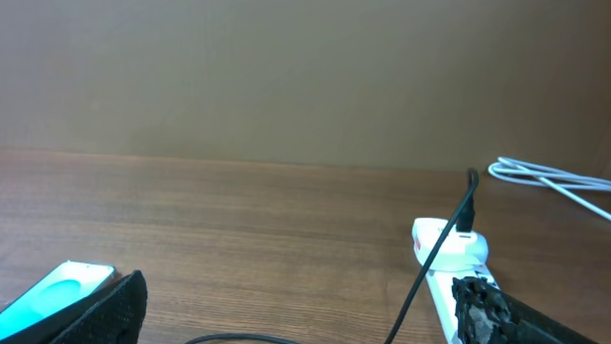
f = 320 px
In the real scene, the point at (x=477, y=208) and the point at (x=578, y=185) are separated by 229mm, point to point.
In the real scene, the point at (x=411, y=78) and the point at (x=119, y=155) are separated by 598mm, point to point.
In the real scene, the point at (x=236, y=245) and the point at (x=176, y=184) are separated by 213mm, point to point.
The camera's distance to the point at (x=92, y=68) comes out to 598mm.
The depth of the point at (x=236, y=245) is 411mm.
The depth of the point at (x=477, y=208) is 514mm.
From the lens, the point at (x=176, y=184) is about 558mm away.
The z-distance from the camera to the point at (x=119, y=155) is 668mm.
